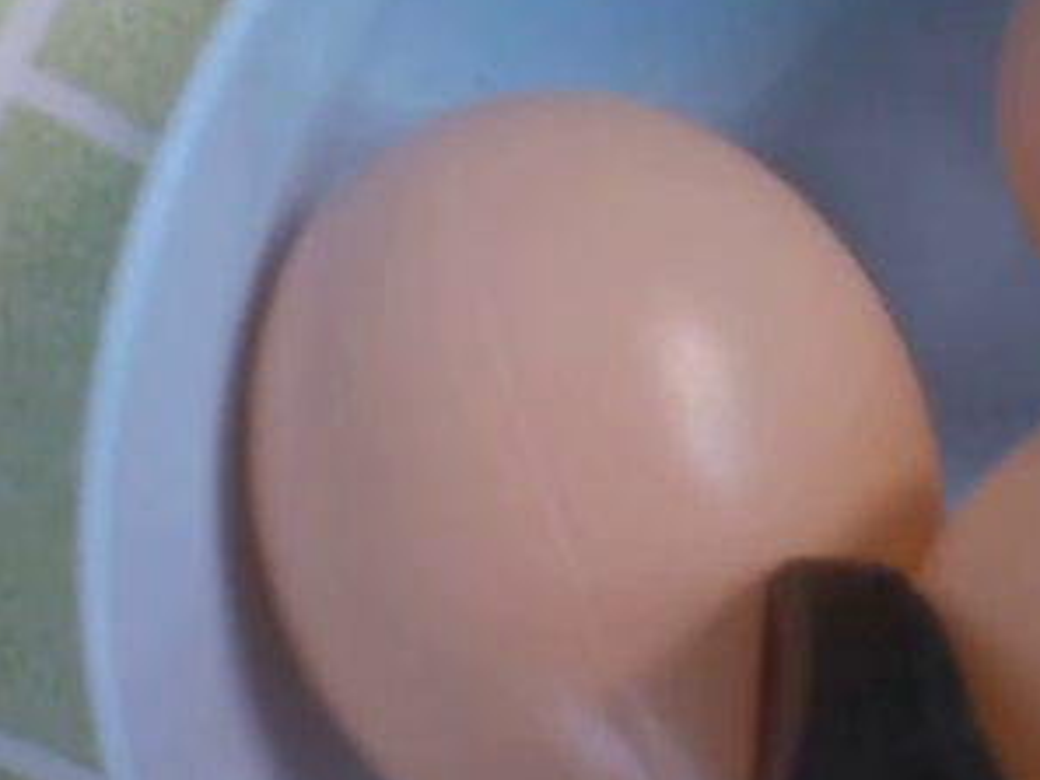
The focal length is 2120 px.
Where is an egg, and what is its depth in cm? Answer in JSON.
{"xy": [590, 466], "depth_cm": 11.8}
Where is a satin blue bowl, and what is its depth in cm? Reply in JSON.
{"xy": [218, 299], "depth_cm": 12.3}
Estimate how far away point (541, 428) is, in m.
0.12
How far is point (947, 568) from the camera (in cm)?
11.5
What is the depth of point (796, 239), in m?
0.13
